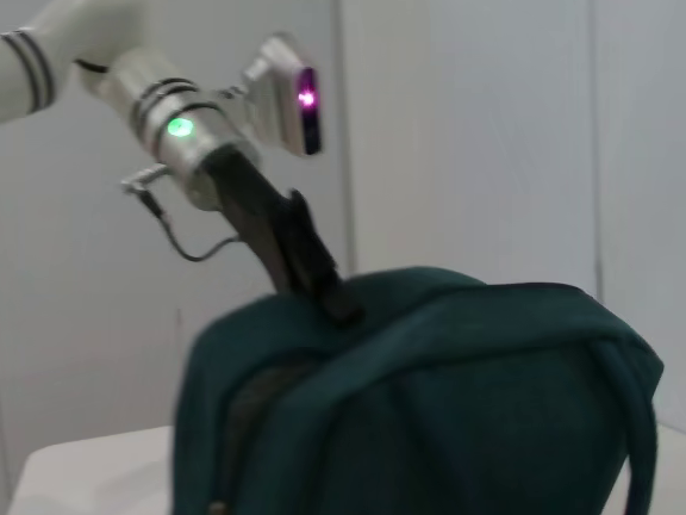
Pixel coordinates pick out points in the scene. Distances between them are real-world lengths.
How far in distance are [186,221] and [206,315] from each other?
0.209 m

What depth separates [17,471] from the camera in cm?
152.3

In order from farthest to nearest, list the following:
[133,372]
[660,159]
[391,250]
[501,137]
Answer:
1. [133,372]
2. [391,250]
3. [501,137]
4. [660,159]

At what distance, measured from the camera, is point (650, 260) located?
2.144 ft

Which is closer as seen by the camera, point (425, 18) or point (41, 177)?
point (425, 18)

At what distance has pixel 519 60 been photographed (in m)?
0.816

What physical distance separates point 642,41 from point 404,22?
1.744 feet

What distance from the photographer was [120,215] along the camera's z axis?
147.6 centimetres

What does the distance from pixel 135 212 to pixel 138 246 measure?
70mm

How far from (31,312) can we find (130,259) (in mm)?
227

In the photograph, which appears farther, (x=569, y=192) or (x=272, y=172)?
(x=272, y=172)

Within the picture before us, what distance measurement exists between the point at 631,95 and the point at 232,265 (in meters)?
1.015

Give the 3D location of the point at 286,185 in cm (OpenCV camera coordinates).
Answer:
(-11.6, -14.8, 147.4)

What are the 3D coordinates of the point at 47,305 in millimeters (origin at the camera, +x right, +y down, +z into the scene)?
(-609, 99, 1491)

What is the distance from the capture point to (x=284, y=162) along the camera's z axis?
146.8cm

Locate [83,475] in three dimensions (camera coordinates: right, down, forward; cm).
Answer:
(-24.0, 20.2, 67.4)

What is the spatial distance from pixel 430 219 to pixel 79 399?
88.8 centimetres

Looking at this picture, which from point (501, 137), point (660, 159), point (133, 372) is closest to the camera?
point (660, 159)

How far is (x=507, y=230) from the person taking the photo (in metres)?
0.877

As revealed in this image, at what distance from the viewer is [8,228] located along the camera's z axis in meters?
1.452

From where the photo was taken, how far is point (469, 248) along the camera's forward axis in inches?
38.29

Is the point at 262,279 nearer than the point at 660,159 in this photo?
No

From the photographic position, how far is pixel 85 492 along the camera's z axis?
0.638 metres
